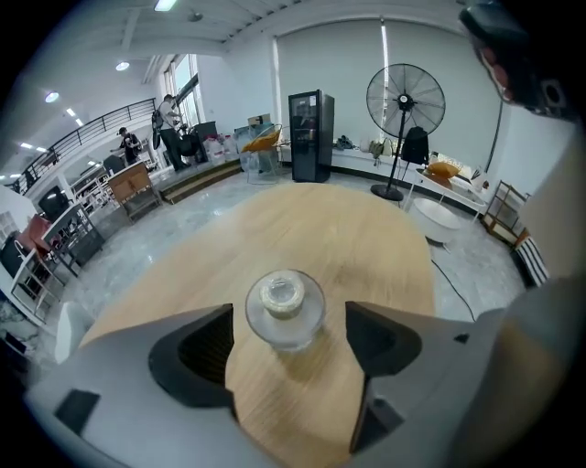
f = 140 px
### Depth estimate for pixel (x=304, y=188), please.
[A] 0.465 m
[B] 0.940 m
A

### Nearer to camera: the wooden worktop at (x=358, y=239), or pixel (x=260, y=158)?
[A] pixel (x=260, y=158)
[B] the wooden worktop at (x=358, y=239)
B

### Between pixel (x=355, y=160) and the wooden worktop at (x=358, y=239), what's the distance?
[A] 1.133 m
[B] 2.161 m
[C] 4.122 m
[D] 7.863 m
B

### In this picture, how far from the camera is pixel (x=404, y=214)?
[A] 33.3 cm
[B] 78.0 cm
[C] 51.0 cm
A

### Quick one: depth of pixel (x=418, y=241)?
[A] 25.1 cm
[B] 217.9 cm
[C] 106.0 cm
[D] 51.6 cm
A

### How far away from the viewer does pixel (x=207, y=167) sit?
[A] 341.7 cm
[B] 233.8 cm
B

